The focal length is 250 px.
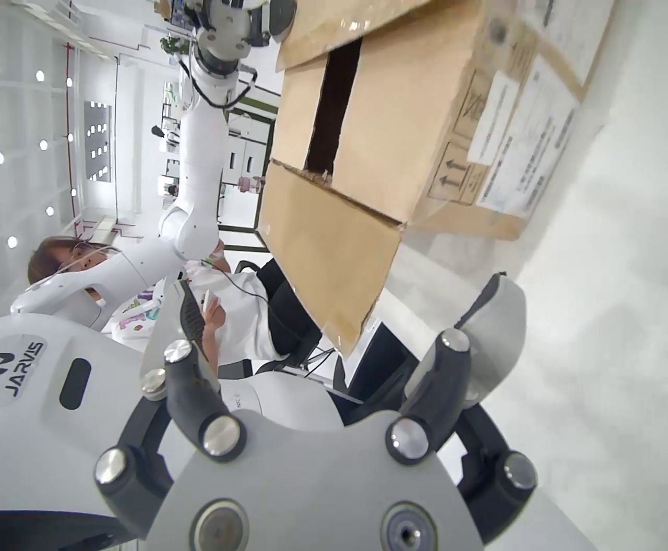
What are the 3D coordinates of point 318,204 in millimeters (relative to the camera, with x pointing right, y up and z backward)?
(-6, 59, -254)

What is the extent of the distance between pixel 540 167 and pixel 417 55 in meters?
0.140

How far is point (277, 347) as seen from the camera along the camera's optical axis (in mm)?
889

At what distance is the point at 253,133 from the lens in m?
1.743

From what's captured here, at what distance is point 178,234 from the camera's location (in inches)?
20.32

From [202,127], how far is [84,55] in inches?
329.72

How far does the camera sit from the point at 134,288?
49.5 cm

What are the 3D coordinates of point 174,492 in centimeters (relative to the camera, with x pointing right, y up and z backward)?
(-3.0, -4.6, -4.6)

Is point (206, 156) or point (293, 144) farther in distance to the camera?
point (206, 156)

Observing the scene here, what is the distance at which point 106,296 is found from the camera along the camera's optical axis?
0.462 meters

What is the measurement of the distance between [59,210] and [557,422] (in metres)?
8.006

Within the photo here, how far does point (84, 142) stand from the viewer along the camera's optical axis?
5388 millimetres

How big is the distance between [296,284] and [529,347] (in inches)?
9.73

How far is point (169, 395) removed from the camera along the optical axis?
0.066 meters

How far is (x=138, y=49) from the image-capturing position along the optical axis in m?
5.225

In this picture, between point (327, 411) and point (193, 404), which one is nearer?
point (193, 404)

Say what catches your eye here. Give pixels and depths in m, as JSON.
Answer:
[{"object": "box", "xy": [376, 120], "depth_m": 0.179}]

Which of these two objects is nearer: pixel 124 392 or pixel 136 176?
pixel 124 392
